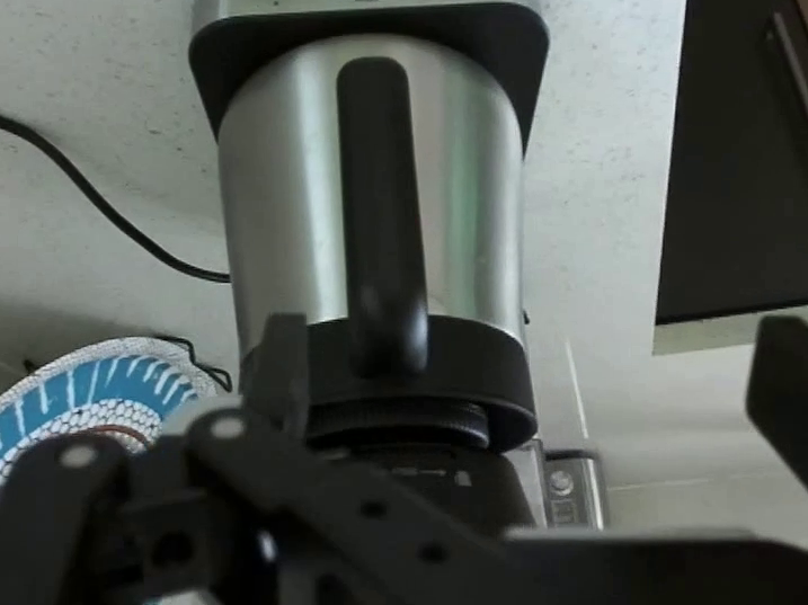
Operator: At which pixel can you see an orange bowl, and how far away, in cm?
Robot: I can't tell, because I don't see any orange bowl.
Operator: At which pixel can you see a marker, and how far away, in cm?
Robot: No marker in view, so I can't say.
Operator: Give a pixel on a handle, and its distance along the optical axis in cm.
Robot: <381, 215>, 29.2 centimetres
